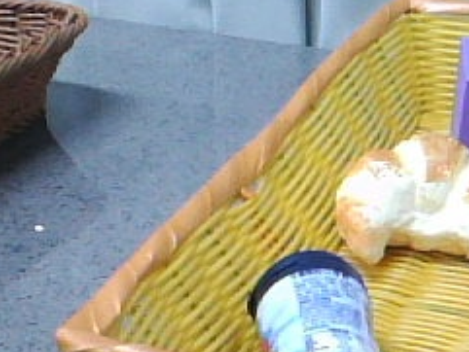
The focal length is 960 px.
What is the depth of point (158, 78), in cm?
71.3
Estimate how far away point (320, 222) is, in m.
0.483
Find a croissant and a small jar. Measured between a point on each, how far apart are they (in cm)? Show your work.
Croissant: at (421, 193), depth ≈ 46.7 cm
Small jar: at (310, 304), depth ≈ 36.2 cm
Offset in the image plane ≈ 7.5 cm
Depth offset = 46.7 - 36.2 = 10.5 cm
Straight-line distance = √(offset in the image plane² + depth offset²) = √(7.5² + 10.5²) = 12.9 cm
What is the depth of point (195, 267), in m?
0.396
